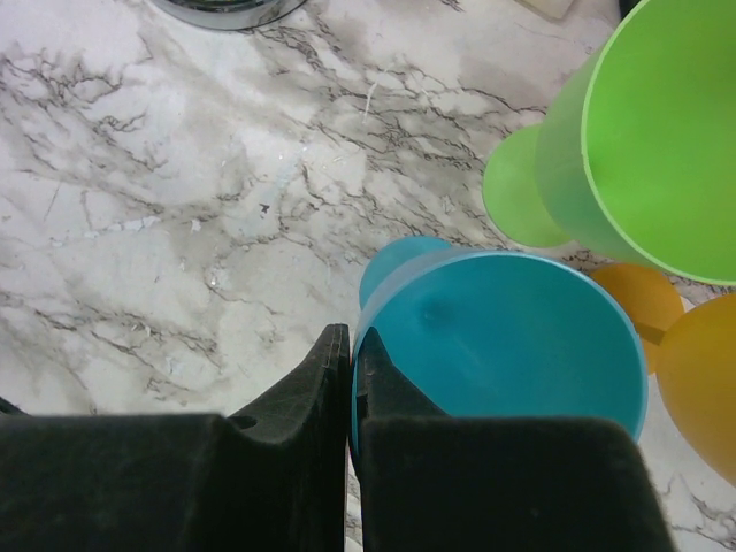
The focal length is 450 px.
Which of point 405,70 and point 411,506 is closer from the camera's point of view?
point 411,506

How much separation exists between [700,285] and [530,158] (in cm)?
13.4

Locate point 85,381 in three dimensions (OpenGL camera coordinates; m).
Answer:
(-0.194, -0.069, -0.303)

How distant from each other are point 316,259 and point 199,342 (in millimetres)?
96

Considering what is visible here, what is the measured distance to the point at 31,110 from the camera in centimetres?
28.8

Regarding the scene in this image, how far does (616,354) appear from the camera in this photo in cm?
12.8

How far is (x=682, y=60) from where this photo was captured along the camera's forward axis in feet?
0.483

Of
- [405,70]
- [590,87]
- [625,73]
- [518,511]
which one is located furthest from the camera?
[405,70]

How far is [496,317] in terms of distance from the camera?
0.548ft

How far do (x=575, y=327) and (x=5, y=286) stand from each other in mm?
349

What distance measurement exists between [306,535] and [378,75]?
26.7 cm

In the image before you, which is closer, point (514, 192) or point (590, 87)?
point (590, 87)

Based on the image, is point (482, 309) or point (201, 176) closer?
point (482, 309)

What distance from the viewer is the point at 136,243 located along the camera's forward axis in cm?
29.2

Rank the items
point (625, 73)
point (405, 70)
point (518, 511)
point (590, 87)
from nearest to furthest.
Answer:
point (518, 511) → point (590, 87) → point (625, 73) → point (405, 70)

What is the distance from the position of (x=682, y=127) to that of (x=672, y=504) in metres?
0.251

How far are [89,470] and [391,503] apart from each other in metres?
0.021

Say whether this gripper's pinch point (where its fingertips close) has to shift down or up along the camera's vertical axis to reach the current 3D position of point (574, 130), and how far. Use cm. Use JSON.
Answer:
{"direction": "up", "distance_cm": 6.0}

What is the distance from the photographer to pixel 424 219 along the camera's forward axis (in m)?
0.282

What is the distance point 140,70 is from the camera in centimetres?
28.2

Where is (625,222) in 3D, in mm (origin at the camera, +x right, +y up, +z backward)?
(115, 26, -203)

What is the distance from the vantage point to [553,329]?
0.489 feet

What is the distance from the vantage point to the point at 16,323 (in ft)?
0.990

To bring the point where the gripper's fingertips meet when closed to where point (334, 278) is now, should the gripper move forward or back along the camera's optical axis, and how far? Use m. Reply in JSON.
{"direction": "forward", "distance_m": 0.140}

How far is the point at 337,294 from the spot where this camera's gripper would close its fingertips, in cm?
14.2

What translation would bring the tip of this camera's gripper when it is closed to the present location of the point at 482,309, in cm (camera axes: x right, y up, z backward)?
(4.8, 0.8, -2.1)

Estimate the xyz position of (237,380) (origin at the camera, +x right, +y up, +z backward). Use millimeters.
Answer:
(-89, -67, -298)
